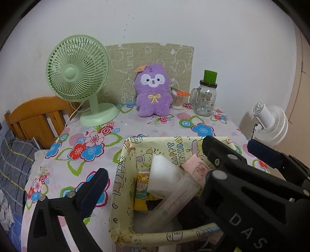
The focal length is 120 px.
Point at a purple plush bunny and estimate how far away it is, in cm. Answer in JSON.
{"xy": [153, 91], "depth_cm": 40.6}
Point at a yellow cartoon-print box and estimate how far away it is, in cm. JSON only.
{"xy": [124, 180], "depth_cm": 14.4}
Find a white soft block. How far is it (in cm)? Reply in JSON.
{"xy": [164, 172], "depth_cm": 17.8}
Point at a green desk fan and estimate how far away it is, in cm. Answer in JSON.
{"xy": [79, 75], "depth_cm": 24.5}
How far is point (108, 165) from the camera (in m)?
0.263
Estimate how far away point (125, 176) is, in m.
0.155
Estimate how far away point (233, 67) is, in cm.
45.4
